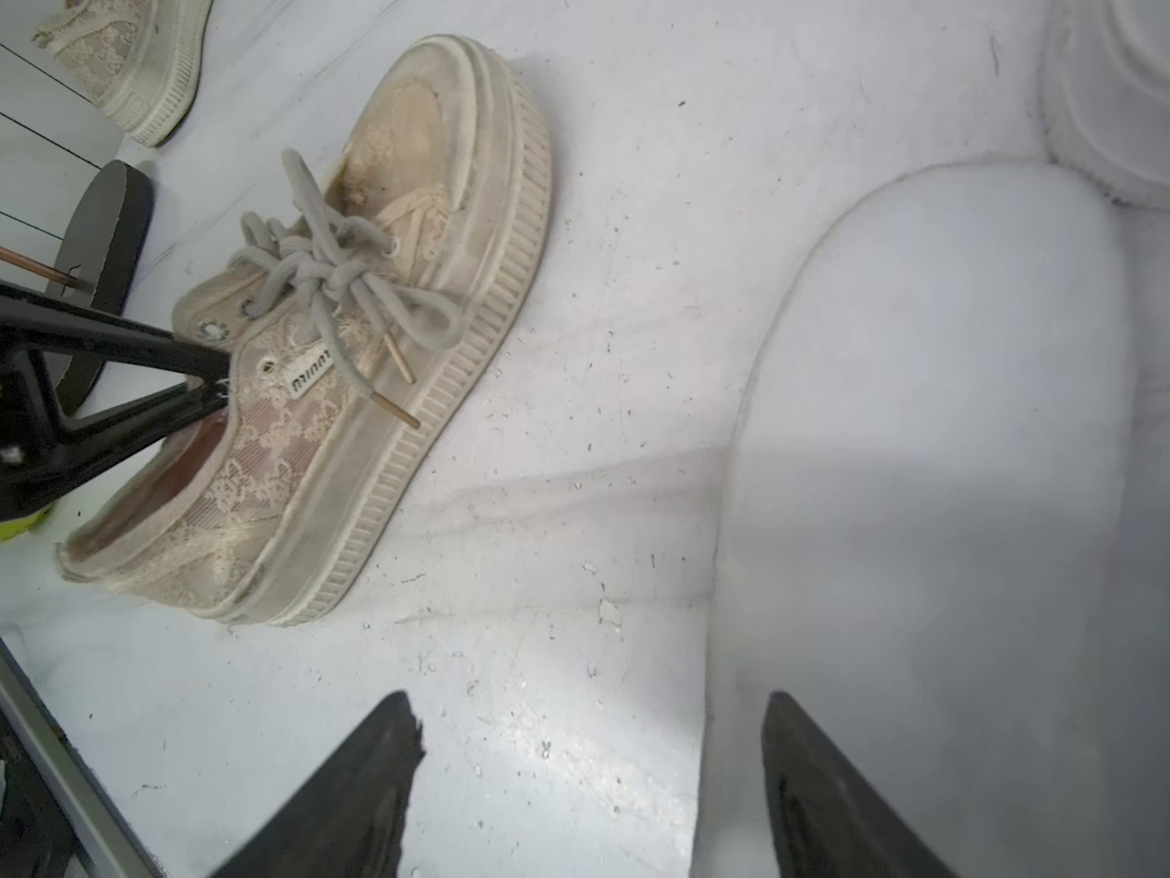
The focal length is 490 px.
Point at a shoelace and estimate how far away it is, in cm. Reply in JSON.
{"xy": [308, 263], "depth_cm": 18.1}
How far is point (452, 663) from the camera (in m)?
0.187
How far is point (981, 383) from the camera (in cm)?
12.6
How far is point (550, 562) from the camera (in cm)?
17.7
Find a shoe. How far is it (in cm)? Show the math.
Position in the image: (239, 532)
Edge pixels: (168, 604), (504, 61)
Apparent span = √((504 − 168)² + (604 − 61)²) = 639 px
Actual span ≈ 23.2 cm
Distance = focal length × actual span ÷ apparent span = 490 × 23.2 ÷ 639 = 17.8 cm
